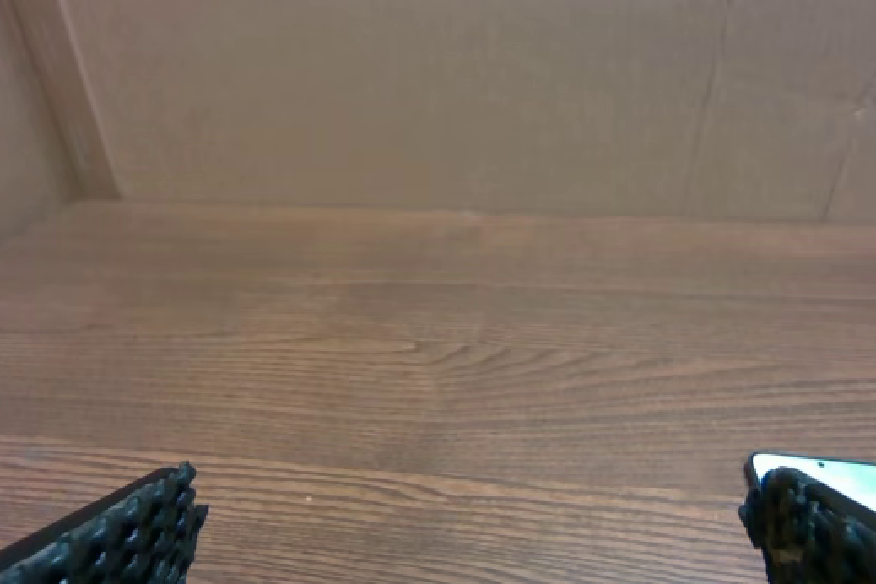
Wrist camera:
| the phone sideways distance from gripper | 21.6 centimeters to the right. |
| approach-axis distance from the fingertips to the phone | 14.5 centimeters. |
